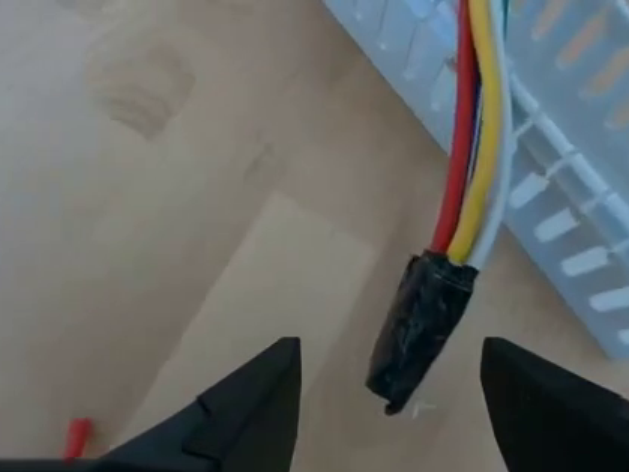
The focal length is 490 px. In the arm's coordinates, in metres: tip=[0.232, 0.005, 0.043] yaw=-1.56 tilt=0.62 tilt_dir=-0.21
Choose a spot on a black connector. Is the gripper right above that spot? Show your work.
Black connector: at (412, 350)
Spot straight below the gripper: (396, 360)
Gap right in the picture ≈ 0.004 m
Gap up in the picture ≈ 0.002 m
Picture right, in the arm's axes = (cos(yaw), sin(yaw)) = (cos(-1.56), sin(-1.56)) = (0.011, -1.000)
Picture up, in the arm's axes = (-sin(yaw), cos(yaw)) = (1.000, 0.011)
Move = gap right × picture right + gap up × picture up = 0.004 × (0.011, -1.000) + 0.002 × (1.000, 0.011) = (0.002, -0.004) m
Goal = tip + move = (0.232, 0.005) + (0.002, -0.004) = (0.234, 0.001) m
Distance to move = √(0.002² + (-0.004)²) = 0.004 m
Lined up (within 0.02 m)? 0.004 < 0.02, so yes
